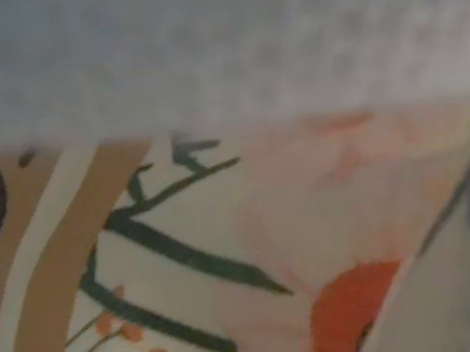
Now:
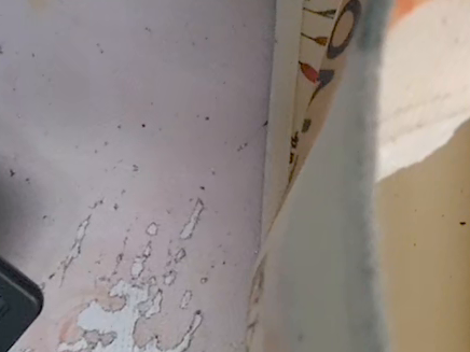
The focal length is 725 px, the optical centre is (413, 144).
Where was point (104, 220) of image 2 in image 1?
out of view
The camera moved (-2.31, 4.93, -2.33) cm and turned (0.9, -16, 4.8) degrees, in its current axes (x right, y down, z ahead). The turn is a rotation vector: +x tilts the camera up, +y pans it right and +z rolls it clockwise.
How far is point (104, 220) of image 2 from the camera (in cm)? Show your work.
Match in image 1: out of view, so can't triangulate
Depth by eye ≈ 29.7 cm
